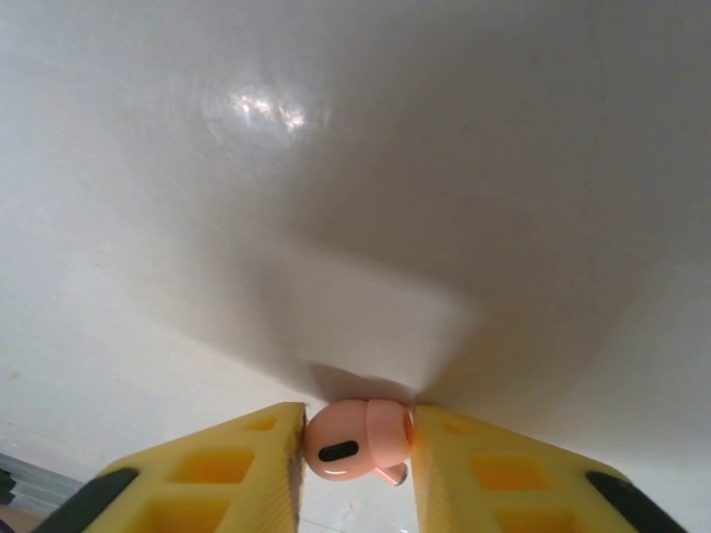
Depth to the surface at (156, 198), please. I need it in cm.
From where the picture was taken, the surface at (156, 198) is about 6.7 centimetres away.
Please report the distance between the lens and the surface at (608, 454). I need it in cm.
In this image, the depth of the surface at (608, 454) is roughly 8.4 centimetres.
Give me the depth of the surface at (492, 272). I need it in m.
The camera is separated from the surface at (492, 272) by 0.061 metres.
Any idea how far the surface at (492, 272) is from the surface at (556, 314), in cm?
The direct distance between the surface at (492, 272) and the surface at (556, 314) works out to 1.2 centimetres.
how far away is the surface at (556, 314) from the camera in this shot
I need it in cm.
The range from the camera to the surface at (556, 314) is 6.3 centimetres.
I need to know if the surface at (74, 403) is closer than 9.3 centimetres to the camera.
Nope
